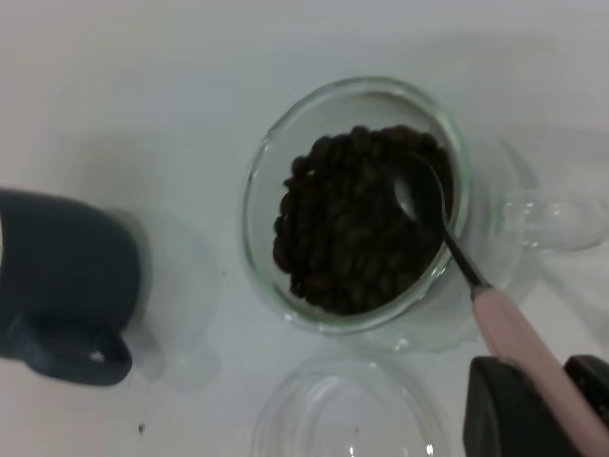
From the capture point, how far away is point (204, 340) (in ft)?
1.07

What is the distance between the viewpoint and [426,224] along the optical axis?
0.22 meters

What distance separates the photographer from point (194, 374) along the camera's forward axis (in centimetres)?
32.4

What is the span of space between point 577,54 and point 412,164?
0.10 meters

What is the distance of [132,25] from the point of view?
40.8 centimetres

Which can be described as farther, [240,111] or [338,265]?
[240,111]

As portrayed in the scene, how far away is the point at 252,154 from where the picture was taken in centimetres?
33.5

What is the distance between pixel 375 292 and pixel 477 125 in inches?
4.07

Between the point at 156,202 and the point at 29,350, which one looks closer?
the point at 29,350

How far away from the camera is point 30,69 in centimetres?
45.9

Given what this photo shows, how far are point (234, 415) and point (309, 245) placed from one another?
12.2 centimetres

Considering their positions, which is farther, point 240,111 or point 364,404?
point 240,111

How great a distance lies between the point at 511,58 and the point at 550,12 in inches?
0.94

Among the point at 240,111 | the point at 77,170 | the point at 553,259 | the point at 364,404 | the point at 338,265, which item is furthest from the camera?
the point at 77,170

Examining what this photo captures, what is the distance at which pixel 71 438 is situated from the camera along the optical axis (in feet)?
1.18

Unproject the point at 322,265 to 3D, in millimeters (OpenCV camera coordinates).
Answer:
(7, 14, 227)

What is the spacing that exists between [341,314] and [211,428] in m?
0.14

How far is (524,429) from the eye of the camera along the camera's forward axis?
95mm

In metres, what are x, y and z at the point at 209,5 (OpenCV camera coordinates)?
(-0.057, -0.135, 0.374)

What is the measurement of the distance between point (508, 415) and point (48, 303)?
0.833 ft

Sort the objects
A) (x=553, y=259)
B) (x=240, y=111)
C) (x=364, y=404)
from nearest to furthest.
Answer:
(x=553, y=259) < (x=364, y=404) < (x=240, y=111)

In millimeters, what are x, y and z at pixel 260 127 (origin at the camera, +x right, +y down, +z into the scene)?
(-24, -56, 336)

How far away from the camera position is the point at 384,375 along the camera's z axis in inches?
10.70
